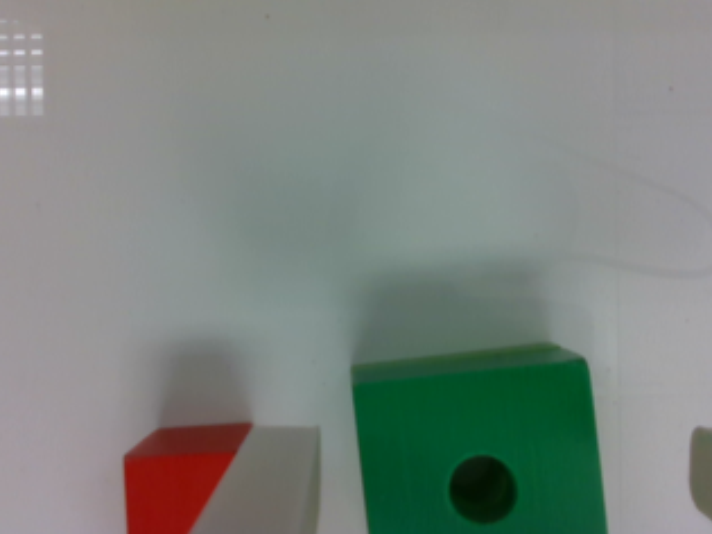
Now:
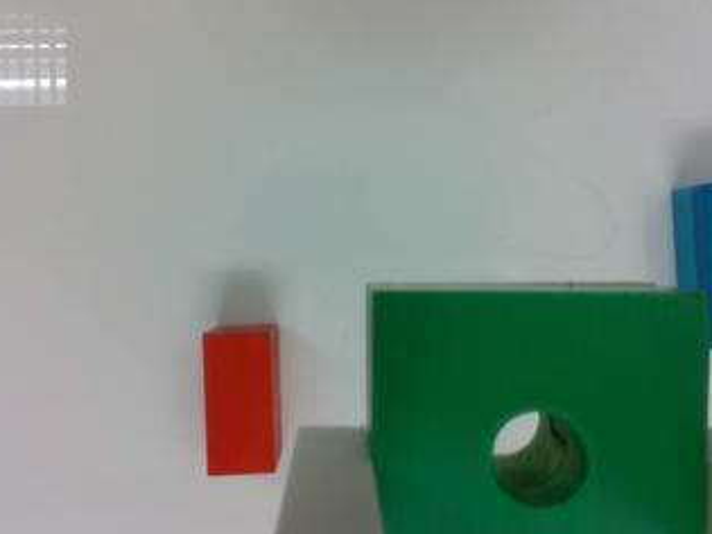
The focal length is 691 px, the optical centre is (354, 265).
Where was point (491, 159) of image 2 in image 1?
[581, 162]
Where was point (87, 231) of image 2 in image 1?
out of view
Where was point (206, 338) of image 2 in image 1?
[128, 462]
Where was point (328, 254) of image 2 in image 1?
[331, 313]
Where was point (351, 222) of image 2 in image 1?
[365, 263]
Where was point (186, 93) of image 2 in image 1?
[105, 67]
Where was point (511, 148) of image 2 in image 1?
[613, 144]
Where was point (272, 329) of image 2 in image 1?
[242, 438]
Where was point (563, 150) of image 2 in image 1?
[693, 146]
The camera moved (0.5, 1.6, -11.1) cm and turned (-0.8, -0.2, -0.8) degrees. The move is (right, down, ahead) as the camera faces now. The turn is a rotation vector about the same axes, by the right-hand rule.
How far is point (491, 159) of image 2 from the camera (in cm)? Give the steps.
Same point in image 1: (581, 162)
Lens distortion: small
Without the rotation = (581, 162) rotated by (0.8, 0.2, 0.8) degrees = (586, 155)
Disparity in x = 586 - 491 = 95 px
Pixels from centre = 586 - 354 = 232 px
Depth = (focal length * move right - pixels from centre * move ahead) / disparity = (691 * 0.5 - 232 * (-11.1)) / 95 = (345.5 - (-2575.2)) / 95 = 2920.7 / 95 = 30.7 cm
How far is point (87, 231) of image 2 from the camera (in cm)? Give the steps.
Same point in image 1: out of view, so can't triangulate
Depth by eye ~ 31.1 cm
